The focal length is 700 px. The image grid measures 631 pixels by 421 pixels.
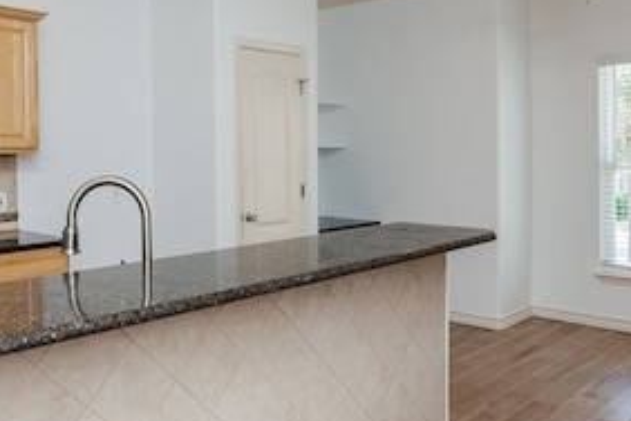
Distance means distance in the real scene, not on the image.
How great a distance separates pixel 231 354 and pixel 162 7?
328 cm

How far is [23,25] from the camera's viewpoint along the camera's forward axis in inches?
142

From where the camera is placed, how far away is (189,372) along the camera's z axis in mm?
1724

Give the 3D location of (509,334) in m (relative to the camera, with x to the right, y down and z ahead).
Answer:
(1.40, 0.89, 5.42)

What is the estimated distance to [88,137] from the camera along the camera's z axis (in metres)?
4.29

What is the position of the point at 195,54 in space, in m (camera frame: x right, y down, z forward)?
(-0.77, -1.00, 4.31)

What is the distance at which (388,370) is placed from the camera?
93.5 inches

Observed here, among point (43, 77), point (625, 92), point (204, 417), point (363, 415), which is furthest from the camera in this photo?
point (625, 92)

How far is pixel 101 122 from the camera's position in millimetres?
4353

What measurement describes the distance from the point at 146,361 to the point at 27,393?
29cm

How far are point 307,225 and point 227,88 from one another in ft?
4.02

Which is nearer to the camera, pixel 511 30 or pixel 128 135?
pixel 128 135

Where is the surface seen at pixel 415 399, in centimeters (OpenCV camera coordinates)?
(33, 64, 252)

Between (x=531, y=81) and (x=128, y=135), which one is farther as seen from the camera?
(x=531, y=81)

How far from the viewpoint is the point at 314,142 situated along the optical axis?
4991 mm

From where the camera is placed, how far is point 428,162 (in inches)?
229

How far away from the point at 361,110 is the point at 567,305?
2.28 m

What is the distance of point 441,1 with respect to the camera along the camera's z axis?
5.59 metres

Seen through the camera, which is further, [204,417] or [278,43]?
[278,43]

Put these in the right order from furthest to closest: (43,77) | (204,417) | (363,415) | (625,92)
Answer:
(625,92) → (43,77) → (363,415) → (204,417)

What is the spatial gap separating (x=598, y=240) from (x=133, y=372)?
4.75 metres

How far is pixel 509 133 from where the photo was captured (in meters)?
5.53

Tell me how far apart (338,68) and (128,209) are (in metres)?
2.61
